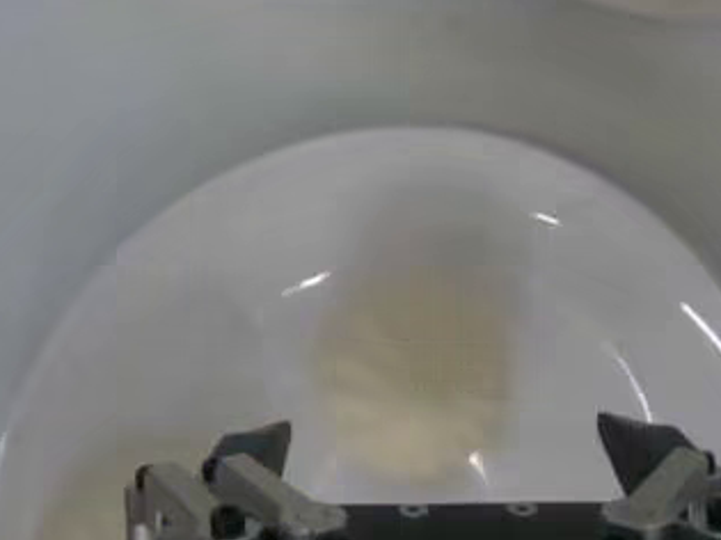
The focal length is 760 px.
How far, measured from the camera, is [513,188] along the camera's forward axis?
28.9 centimetres

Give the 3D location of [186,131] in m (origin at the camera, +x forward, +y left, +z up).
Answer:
(0.298, 0.067, 0.054)

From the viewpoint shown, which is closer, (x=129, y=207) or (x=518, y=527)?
(x=518, y=527)

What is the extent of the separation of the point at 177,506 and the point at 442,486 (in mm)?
165

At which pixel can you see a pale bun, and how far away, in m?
(410, 364), 0.302 m

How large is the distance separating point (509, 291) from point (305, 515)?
16.9cm

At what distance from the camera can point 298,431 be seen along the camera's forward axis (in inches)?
11.75

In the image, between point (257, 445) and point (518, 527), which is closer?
point (518, 527)

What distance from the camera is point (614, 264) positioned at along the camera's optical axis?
0.297 m

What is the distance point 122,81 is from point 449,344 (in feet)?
0.536

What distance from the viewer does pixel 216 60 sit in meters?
0.299

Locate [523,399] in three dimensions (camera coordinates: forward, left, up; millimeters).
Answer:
(307, -67, -53)

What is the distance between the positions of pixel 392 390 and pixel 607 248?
0.103 metres

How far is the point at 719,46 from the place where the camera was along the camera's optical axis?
318 mm

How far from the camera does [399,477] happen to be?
303 millimetres

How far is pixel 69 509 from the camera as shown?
0.928 ft

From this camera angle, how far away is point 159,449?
11.44 inches

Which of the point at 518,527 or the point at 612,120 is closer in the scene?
the point at 518,527
